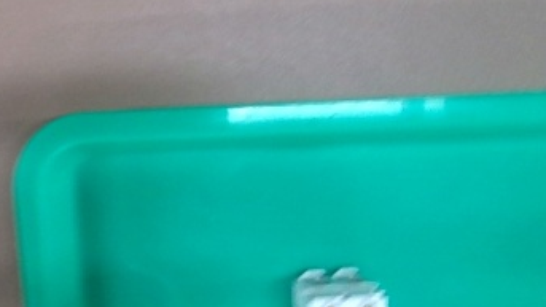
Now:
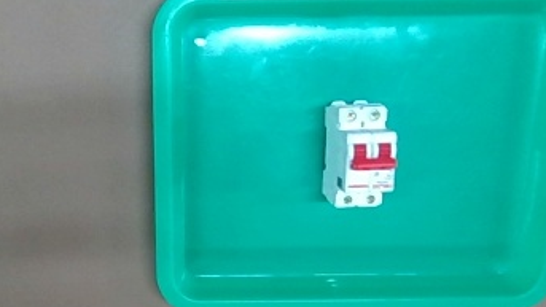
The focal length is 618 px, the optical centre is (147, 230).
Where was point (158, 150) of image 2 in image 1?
out of view
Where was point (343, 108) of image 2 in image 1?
[317, 297]
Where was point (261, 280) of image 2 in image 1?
out of view
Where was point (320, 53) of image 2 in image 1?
[281, 200]
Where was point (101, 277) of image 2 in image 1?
out of view
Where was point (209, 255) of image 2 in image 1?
out of view
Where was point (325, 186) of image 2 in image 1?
out of view
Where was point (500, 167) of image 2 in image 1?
out of view
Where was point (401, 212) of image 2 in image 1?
out of view
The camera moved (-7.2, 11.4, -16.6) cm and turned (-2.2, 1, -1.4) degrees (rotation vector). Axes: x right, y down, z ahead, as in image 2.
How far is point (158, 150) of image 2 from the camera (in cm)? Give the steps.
In image 1: out of view, so can't triangulate
Depth: about 48.5 cm
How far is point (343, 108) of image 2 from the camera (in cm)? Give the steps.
In image 1: (317, 297)
Lens distortion: small
Corrected for the turn = (317, 297) rotated by (2.2, -1, 1.4) degrees = (303, 277)
Disparity in y = 277 - 108 = 169 px
Pixels from centre = 277 - 230 = 47 px
Depth = (focal length * move down - pixels from centre * move ahead) / disparity = (618 * 11.4 - 47 * (-16.6)) / 169 = (7045.2 - (-780.2)) / 169 = 7825.4 / 169 = 46.3 cm
